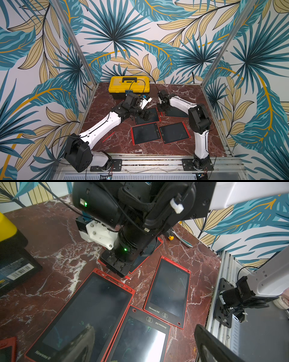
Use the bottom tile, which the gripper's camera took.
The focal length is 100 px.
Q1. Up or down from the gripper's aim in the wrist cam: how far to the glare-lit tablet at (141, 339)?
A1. 18.8 cm down

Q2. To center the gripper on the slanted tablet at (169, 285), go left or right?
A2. right

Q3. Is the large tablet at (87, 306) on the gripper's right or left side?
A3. left

